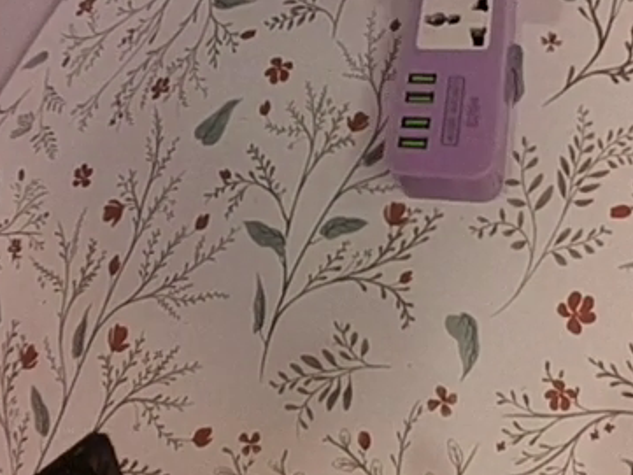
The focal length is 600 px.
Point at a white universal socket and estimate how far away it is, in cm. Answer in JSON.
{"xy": [456, 20], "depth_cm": 27.1}
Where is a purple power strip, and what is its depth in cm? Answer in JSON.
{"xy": [460, 83], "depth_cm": 25.9}
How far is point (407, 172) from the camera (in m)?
0.253
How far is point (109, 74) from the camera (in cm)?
36.7
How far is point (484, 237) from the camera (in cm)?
26.1
